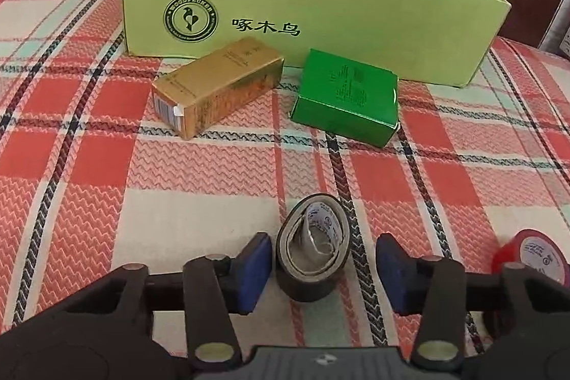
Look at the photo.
How far is it from the black tape roll seen at (314, 247) over to the gold box seen at (216, 85)?
Options: 6.4 inches | 4.1 inches
4.1 inches
Quick check: width of the green box seen at (348, 95)?
Options: 1.6 inches | 3.8 inches | 2.5 inches
2.5 inches
Say which is more distant from the camera: the green box seen at (348, 95) or the table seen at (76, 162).
Options: the table | the green box
the green box
Tell me: the red tape roll seen at (536, 256) or the gold box seen at (216, 85), which is nearer the camera?
Options: the gold box | the red tape roll
the red tape roll
